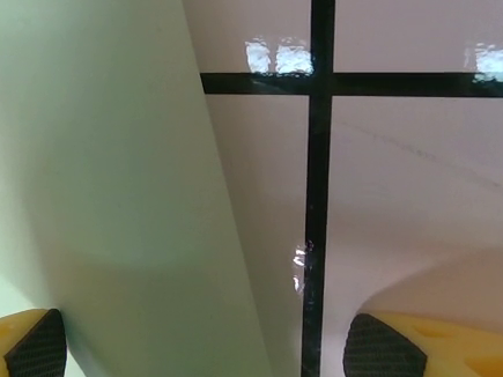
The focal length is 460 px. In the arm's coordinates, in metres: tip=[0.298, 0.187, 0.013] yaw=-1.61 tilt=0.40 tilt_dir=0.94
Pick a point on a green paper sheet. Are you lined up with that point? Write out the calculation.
Green paper sheet: at (22, 0)
Where the gripper would land: (214, 328)
Offset right in the picture ≈ -0.041 m
Offset up in the picture ≈ 0.066 m
Picture right, in the arm's axes = (cos(yaw), sin(yaw)) = (cos(-1.61), sin(-1.61)) = (-0.039, -0.999)
Picture up, in the arm's axes = (-sin(yaw), cos(yaw)) = (0.999, -0.039)
Move = offset right × picture right + offset up × picture up = -0.041 × (-0.039, -0.999) + 0.066 × (0.999, -0.039) = (0.068, 0.038) m
New position = tip + move = (0.298, 0.187) + (0.068, 0.038) = (0.366, 0.225) m
Length of the move = √(0.068² + 0.038²) = 0.078 m
Lined up (within 0.02 m)? 0.078 ≥ 0.02, so no
